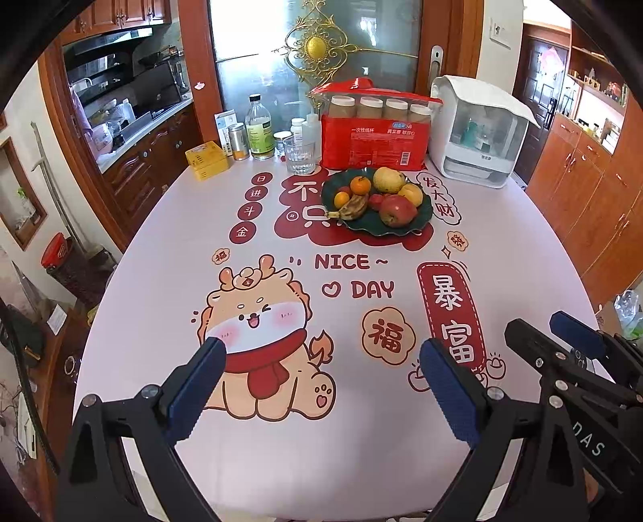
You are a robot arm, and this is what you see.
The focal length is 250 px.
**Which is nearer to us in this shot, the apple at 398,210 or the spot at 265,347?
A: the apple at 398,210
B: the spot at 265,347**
B

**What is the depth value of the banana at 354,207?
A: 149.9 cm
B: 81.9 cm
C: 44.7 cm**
C

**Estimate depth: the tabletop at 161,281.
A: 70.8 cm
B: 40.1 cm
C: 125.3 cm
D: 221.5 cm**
B

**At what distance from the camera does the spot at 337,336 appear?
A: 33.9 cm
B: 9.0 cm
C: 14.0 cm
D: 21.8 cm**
A

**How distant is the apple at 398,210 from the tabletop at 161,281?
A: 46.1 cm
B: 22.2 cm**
A

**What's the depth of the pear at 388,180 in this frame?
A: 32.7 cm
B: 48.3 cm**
B

